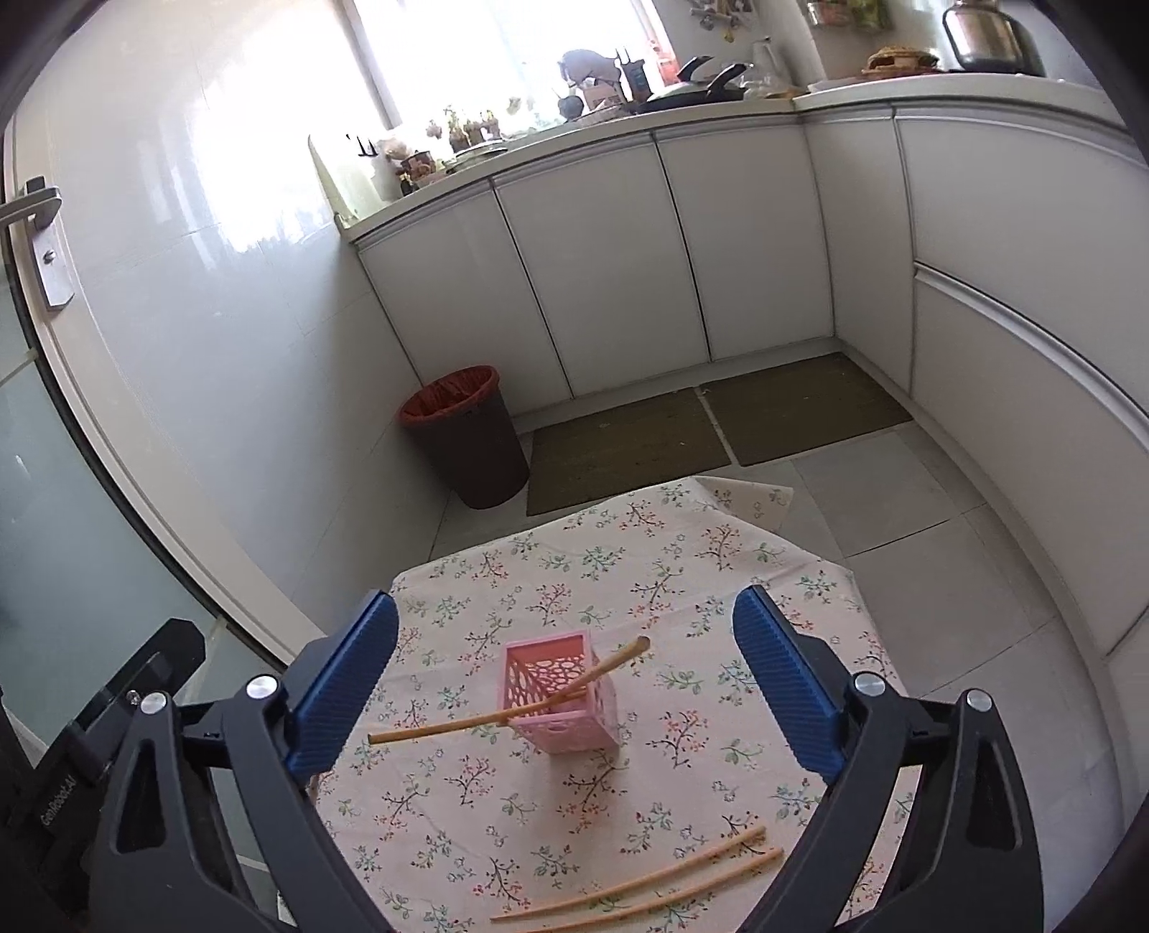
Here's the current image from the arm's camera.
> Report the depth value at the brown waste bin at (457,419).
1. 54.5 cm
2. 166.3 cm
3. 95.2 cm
3.
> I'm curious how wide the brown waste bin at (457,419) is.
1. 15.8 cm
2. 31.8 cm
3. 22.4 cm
3.
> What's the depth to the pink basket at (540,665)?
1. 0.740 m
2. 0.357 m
2.
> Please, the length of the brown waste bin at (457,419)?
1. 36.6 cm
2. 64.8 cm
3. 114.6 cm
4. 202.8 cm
1.
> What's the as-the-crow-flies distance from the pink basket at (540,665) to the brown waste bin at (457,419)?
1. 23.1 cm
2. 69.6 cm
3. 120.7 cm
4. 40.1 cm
2.
